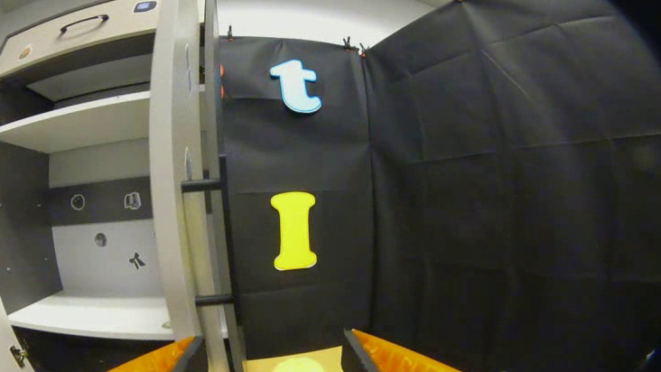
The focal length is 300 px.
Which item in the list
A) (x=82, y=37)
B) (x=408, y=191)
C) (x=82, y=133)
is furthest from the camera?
(x=408, y=191)

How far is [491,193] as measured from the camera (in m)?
0.742

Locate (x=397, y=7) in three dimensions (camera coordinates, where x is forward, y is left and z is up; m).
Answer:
(1.619, -0.555, 1.403)

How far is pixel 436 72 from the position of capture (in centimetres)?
92.7

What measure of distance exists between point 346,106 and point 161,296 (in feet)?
3.413

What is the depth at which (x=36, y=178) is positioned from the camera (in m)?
0.433

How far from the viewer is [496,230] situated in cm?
71.1

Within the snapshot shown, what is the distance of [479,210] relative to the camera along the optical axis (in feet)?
2.529

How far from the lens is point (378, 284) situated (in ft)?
3.472

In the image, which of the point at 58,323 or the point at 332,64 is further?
the point at 332,64

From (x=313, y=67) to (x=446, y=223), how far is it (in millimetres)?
916

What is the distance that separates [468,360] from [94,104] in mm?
1219

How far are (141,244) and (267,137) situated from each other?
2.016ft

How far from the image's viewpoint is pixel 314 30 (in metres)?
1.343

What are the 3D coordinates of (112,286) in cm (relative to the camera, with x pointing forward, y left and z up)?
(50.7, 51.4, -27.3)

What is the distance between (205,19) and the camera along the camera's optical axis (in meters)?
0.422

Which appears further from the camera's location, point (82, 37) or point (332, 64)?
point (332, 64)

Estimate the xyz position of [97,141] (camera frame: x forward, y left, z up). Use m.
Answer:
(0.517, 0.544, 0.139)

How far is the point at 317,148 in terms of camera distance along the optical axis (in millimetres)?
1073

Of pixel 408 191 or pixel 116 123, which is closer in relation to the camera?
pixel 116 123

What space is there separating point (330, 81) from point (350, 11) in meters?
0.747

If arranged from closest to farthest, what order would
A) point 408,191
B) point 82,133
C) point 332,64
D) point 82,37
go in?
point 82,37
point 82,133
point 408,191
point 332,64

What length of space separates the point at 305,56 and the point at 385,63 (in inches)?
14.29
